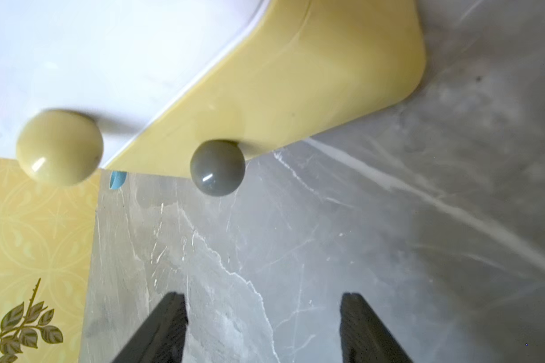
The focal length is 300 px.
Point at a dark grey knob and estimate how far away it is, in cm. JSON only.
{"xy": [216, 159], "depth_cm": 14.8}
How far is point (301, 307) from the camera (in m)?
0.149
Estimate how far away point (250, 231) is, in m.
0.192
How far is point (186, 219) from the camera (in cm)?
26.9
